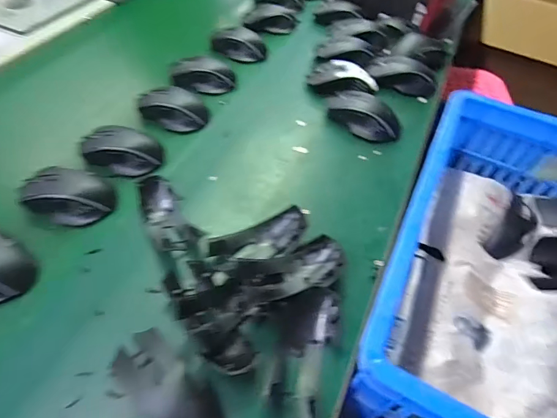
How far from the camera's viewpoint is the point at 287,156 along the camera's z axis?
0.56 meters

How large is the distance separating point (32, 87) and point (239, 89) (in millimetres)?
404

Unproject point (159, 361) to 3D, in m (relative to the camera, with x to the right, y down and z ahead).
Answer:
(-0.108, 0.136, 0.352)

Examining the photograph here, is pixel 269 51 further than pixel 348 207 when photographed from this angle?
Yes

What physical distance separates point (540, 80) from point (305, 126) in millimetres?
1176

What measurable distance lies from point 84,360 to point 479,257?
50.0 cm

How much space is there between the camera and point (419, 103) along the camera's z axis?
2.197 feet

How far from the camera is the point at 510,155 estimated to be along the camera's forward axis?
62.8cm

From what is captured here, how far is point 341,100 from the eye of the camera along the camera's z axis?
609mm

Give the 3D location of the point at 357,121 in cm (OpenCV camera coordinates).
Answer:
(11.8, -13.3, 59.7)

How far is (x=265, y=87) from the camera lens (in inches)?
25.71

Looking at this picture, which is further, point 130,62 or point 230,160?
point 130,62

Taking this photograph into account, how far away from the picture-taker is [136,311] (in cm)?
38.7

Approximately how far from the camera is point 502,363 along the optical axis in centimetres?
49.9

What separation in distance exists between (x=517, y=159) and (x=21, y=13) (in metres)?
0.94

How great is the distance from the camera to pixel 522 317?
1.728 feet

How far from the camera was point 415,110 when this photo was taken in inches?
25.44

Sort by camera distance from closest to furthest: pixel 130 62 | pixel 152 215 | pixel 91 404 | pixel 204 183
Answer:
1. pixel 91 404
2. pixel 152 215
3. pixel 204 183
4. pixel 130 62

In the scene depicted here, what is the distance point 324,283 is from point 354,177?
0.20 metres

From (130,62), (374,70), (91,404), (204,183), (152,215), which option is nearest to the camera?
(91,404)

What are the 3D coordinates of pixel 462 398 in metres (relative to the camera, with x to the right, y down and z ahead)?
(0.203, 0.210, 0.474)

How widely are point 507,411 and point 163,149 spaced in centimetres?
52.1

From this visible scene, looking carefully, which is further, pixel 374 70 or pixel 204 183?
pixel 374 70
